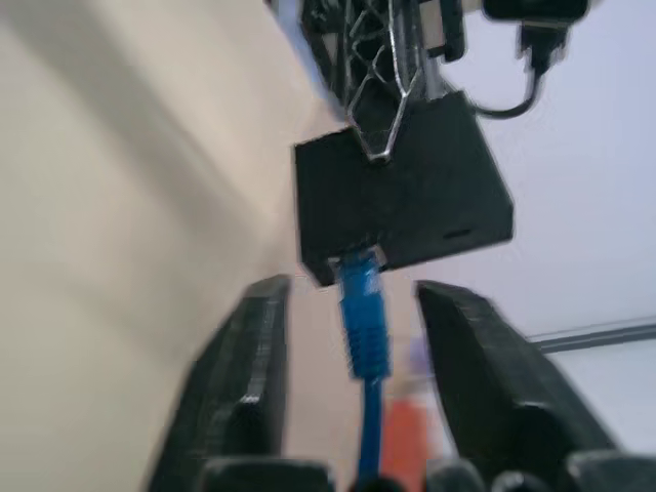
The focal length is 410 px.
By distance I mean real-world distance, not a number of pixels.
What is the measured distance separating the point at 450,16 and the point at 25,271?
9.76 inches

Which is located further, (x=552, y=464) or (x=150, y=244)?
(x=150, y=244)

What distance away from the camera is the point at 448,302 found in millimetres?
85

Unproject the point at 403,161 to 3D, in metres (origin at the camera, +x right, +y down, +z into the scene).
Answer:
(0.023, -0.023, 0.111)

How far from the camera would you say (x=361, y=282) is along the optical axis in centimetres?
9.2

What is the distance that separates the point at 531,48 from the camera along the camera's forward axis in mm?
173

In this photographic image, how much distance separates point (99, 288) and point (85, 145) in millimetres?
101

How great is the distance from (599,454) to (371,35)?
117 mm

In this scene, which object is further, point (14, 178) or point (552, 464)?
point (14, 178)

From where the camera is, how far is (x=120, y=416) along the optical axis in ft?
0.804

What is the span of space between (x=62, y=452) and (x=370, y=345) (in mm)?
214

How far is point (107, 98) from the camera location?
0.303 metres

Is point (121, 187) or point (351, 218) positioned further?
point (121, 187)

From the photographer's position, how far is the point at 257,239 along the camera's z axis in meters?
0.423

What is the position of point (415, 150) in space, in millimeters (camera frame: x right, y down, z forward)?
(26, -26, 111)

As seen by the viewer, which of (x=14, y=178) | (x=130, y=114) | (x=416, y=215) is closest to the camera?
(x=416, y=215)

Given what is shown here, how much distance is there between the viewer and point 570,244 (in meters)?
0.843

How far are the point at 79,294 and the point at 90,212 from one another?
0.185 ft

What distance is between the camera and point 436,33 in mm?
152

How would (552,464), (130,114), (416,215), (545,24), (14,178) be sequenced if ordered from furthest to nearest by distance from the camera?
(130,114) > (14,178) > (545,24) > (416,215) > (552,464)

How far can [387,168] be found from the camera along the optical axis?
112mm

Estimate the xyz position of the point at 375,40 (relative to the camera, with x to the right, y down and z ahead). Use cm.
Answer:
(1.6, -6.2, 12.1)
